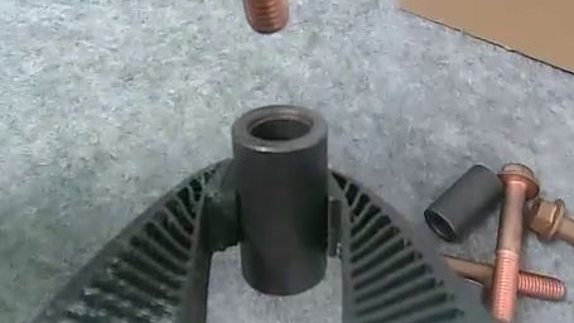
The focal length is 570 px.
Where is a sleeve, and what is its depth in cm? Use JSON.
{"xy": [279, 201], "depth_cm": 11.4}
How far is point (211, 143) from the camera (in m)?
0.28
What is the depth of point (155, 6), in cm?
32.7
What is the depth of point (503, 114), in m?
0.29
